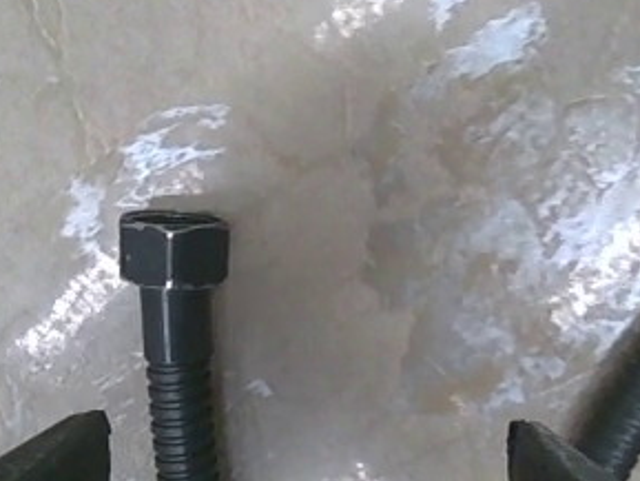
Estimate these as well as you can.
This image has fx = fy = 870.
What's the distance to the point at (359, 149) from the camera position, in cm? 18.6
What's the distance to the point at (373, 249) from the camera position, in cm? 19.0
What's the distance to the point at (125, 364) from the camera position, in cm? 19.8
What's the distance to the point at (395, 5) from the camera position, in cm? 18.1
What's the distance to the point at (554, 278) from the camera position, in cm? 18.8
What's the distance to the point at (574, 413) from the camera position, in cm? 19.3
